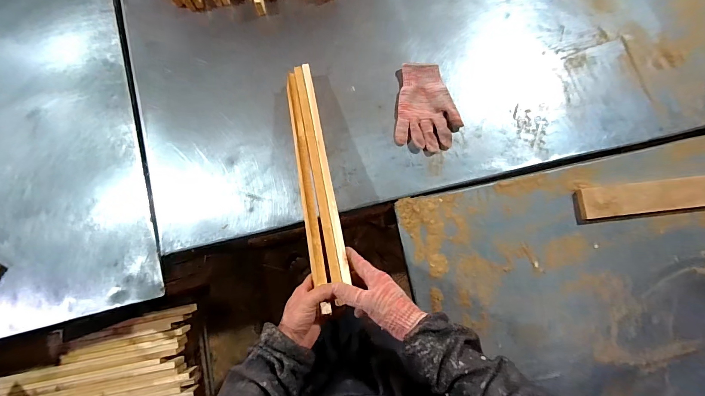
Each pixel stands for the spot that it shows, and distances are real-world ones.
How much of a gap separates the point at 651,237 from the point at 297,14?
0.963 metres

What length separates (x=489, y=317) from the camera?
2.289 ft

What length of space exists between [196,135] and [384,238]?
769 mm

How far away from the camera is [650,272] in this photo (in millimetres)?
716

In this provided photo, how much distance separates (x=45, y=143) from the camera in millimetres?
699

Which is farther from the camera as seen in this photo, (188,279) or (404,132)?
(188,279)

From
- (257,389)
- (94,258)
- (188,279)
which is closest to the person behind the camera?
(257,389)

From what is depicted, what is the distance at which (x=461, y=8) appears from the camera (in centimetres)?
77.8

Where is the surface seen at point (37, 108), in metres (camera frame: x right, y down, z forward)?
(-0.690, -0.196, 0.713)

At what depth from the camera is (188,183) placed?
27.89 inches

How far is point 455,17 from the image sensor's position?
0.776 m

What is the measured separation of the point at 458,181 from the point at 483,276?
0.214 metres

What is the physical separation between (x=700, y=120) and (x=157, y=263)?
1.235 meters

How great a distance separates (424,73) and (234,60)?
17.22 inches

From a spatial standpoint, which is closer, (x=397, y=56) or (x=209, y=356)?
(x=397, y=56)

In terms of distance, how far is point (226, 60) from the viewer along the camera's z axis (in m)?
0.757

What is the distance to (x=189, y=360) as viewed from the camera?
4.084 feet

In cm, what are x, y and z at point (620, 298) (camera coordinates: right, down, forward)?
(58.3, 21.8, 70.8)

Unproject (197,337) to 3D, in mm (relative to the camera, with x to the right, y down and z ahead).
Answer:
(-602, 541, 1261)

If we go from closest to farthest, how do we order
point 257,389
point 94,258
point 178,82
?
point 257,389, point 94,258, point 178,82

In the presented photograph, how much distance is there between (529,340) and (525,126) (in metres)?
0.471

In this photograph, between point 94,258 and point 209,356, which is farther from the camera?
point 209,356

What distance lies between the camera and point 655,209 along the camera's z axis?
708mm
